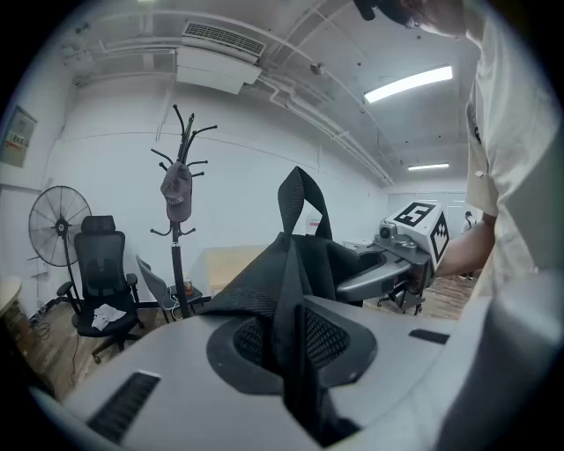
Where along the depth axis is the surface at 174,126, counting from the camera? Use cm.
112 cm
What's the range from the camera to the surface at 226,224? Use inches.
64 in
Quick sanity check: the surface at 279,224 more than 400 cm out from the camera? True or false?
False
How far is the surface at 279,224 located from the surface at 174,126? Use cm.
199 cm
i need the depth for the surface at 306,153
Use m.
2.30 m
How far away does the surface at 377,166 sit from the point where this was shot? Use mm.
3079 mm
